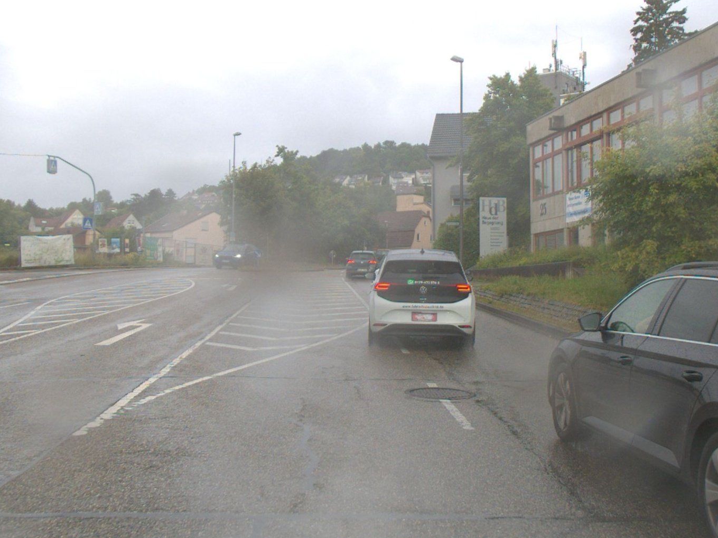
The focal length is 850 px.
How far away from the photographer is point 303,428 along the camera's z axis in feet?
24.3

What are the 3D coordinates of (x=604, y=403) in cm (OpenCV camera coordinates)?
(177, 92, 615)

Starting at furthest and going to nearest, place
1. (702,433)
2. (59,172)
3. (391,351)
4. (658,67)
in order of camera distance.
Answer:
(59,172) → (658,67) → (391,351) → (702,433)

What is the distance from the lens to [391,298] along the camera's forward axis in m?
13.2

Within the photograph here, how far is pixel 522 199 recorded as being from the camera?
4208cm

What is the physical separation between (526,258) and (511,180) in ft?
29.3

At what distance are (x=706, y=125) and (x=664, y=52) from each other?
14.8m

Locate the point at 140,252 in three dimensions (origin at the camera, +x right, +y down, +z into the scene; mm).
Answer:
(-14909, -1097, 58577)

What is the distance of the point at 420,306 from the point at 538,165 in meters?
31.7

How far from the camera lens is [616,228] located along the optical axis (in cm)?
1576

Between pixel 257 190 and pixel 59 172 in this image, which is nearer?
pixel 59 172

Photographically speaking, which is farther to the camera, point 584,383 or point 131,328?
point 131,328

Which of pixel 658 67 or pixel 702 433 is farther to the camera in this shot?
pixel 658 67

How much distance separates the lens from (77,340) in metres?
14.3

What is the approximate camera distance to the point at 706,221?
1450 cm

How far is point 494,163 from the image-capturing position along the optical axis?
4260 centimetres

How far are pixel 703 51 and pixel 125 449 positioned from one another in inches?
929

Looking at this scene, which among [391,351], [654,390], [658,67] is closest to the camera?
[654,390]

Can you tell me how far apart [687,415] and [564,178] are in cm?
3196

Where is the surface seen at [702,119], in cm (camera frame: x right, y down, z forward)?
(624, -258, 1533)

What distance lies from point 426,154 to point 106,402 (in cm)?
5074

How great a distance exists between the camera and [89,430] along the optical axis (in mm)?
7263

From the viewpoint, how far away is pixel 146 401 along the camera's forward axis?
28.8 ft
